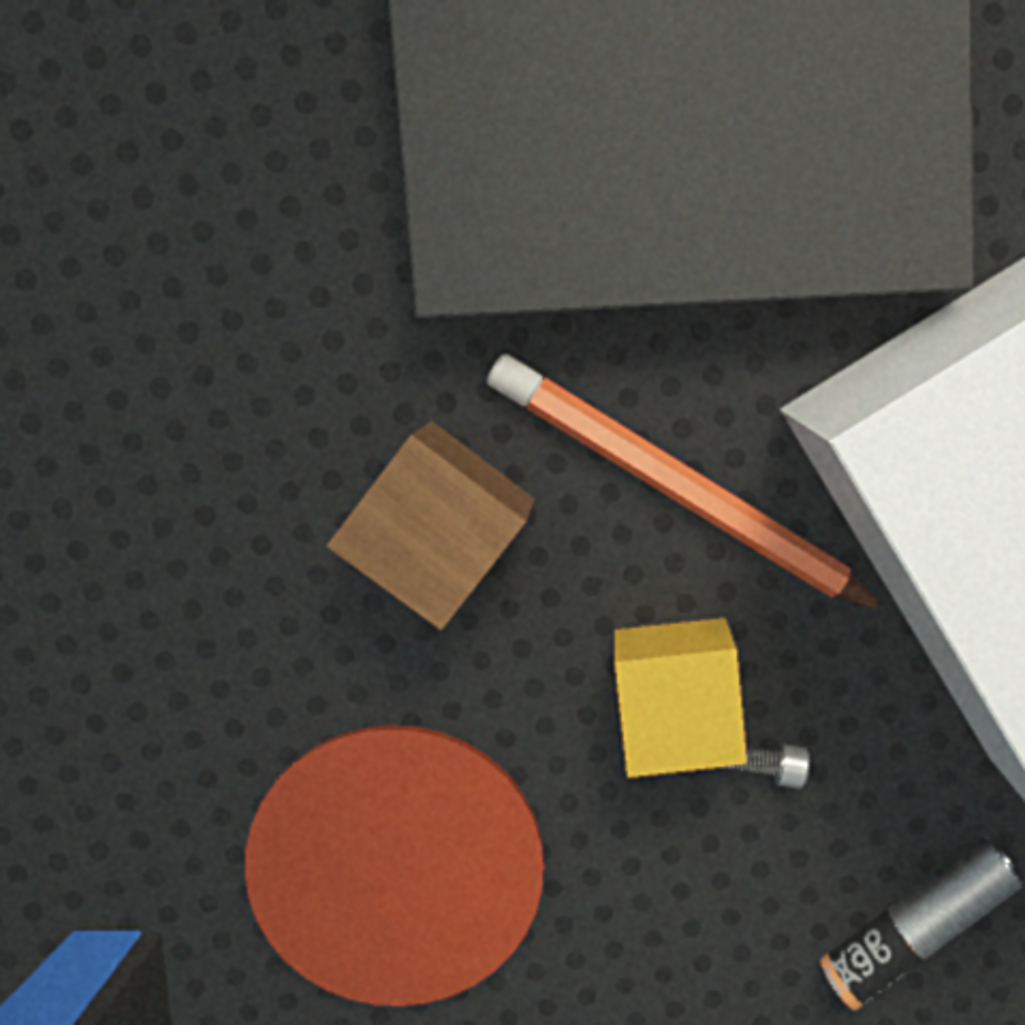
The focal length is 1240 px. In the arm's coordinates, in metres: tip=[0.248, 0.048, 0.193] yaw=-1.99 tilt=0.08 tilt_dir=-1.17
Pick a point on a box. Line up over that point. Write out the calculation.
Box: pixel (682, 150)
Going straight down, the gripper lands at: (632, 541)
Gap right in the image ≈ 0.015 m
Gap up in the image ≈ 0.109 m
Image right, in the arm's axes = (cos(yaw), sin(yaw)) = (cos(-1.99), sin(-1.99)) = (-0.407, -0.913)
Image up, in the arm's axes = (-sin(yaw), cos(yaw)) = (0.913, -0.407)
Move = gap right × image right + gap up × image up = 0.015 × (-0.407, -0.913) + 0.109 × (0.913, -0.407) = (0.093, -0.058) m
Target = tip + move = (0.248, 0.048) + (0.093, -0.058) = (0.341, -0.010) m
Distance to move = √(0.093² + (-0.058)²) = 0.110 m
Lined up already (within 0.02 m)? 0.110 ≥ 0.02, so no
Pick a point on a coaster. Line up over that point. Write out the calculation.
Coaster: pixel (393, 865)
Going straight down, the gripper lands at: (632, 541)
Gap right in the image ≈ -0.074 m
Gap up in the image ≈ -0.099 m
Image right, in the arm's axes = (cos(yaw), sin(yaw)) = (cos(-1.99), sin(-1.99)) = (-0.407, -0.913)
Image up, in the arm's axes = (-sin(yaw), cos(yaw)) = (0.913, -0.407)
Move = gap right × image right + gap up × image up = -0.074 × (-0.407, -0.913) + (-0.099) × (0.913, -0.407) = (-0.060, 0.108) m
Target = tip + move = (0.248, 0.048) + (-0.060, 0.108) = (0.188, 0.156) m
Distance to move = √((-0.060)² + 0.108²) = 0.124 m
Lined up already (within 0.02 m)? 0.124 ≥ 0.02, so no
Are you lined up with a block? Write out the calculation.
Block: pixel (680, 697)
Going straight down, the gripper lands at: (632, 541)
Gap right in the image ≈ 0.012 m
Gap up in the image ≈ -0.037 m
Image right, in the arm's axes = (cos(yaw), sin(yaw)) = (cos(-1.99), sin(-1.99)) = (-0.407, -0.913)
Image up, in the arm's axes = (-sin(yaw), cos(yaw)) = (0.913, -0.407)
Move = gap right × image right + gap up × image up = 0.012 × (-0.407, -0.913) + (-0.037) × (0.913, -0.407) = (-0.039, 0.004) m
Target = tip + move = (0.248, 0.048) + (-0.039, 0.004) = (0.209, 0.052) m
Distance to move = √((-0.039)² + 0.004²) = 0.039 m
Lined up (within 0.02 m)? 0.039 ≥ 0.02, so no
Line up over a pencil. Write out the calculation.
Pencil: pixel (677, 481)
Going straight down, the gripper lands at: (632, 541)
Gap right in the image ≈ 0.013 m
Gap up in the image ≈ 0.019 m
Image right, in the arm's axes = (cos(yaw), sin(yaw)) = (cos(-1.99), sin(-1.99)) = (-0.407, -0.913)
Image up, in the arm's axes = (-sin(yaw), cos(yaw)) = (0.913, -0.407)
Move = gap right × image right + gap up × image up = 0.013 × (-0.407, -0.913) + 0.019 × (0.913, -0.407) = (0.012, -0.020) m
Target = tip + move = (0.248, 0.048) + (0.012, -0.020) = (0.260, 0.028) m
Distance to move = √(0.012² + (-0.020)²) = 0.023 m
Lined up already (within 0.02 m)? 0.023 ≥ 0.02, so no
